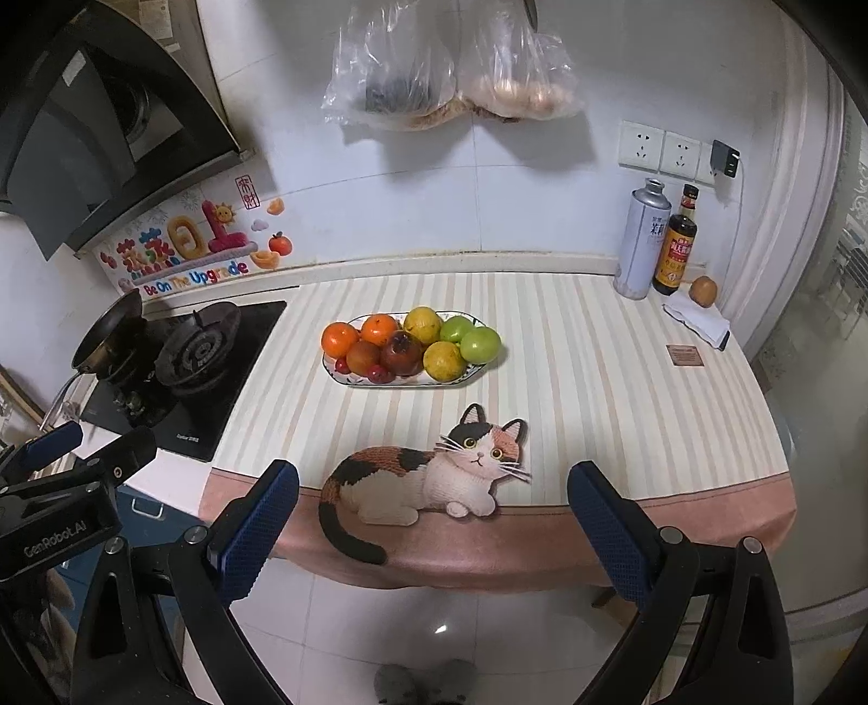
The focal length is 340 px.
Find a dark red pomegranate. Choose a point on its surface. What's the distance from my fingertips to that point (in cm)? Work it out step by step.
Where the fingertips would meet: at (435, 460), depth ≈ 12.9 cm
Dark red pomegranate: at (401, 353), depth ≈ 47.6 cm
Ahead = object depth − fingertip depth = 47.6 − 12.9 = 34.7 cm
Right of the fingertips ≈ -4.4 cm
Down from the fingertips ≈ -5.7 cm
Total distance = √(ahead² + right² + down²) = √(34.7² + (-4.4)² + (-5.7)²) = 35.4 cm
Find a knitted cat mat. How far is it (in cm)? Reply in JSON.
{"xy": [428, 478], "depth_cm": 41.9}
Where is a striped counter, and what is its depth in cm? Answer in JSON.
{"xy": [597, 379], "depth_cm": 47.8}
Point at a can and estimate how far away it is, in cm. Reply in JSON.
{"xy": [640, 238], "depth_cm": 48.6}
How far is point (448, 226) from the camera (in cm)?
61.9
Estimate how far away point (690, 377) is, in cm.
45.1
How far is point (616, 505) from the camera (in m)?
0.082
